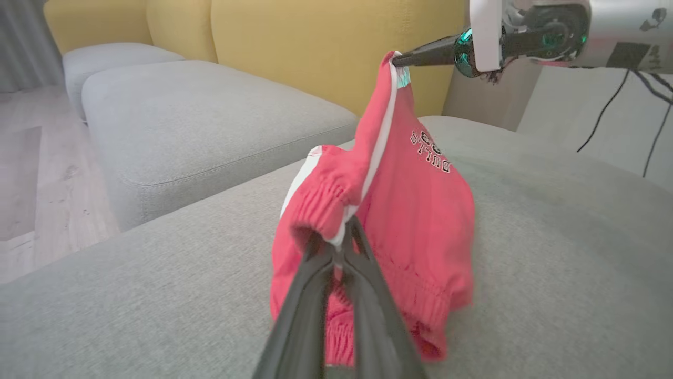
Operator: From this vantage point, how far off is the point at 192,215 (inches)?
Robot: About 10.9 in
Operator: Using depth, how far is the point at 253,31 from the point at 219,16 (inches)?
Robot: About 12.6 in
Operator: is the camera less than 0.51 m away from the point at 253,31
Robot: No
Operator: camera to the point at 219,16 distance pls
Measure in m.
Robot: About 1.134 m
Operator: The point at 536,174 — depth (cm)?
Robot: About 36.1 cm
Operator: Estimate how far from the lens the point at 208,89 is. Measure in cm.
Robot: About 69.6 cm
